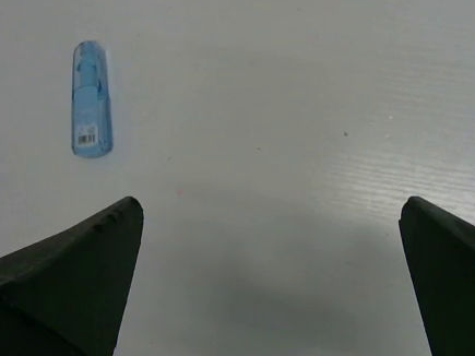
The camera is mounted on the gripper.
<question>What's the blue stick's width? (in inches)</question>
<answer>About 1.0 inches, judging by the image.</answer>
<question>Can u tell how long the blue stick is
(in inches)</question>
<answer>Maybe 3.3 inches.</answer>
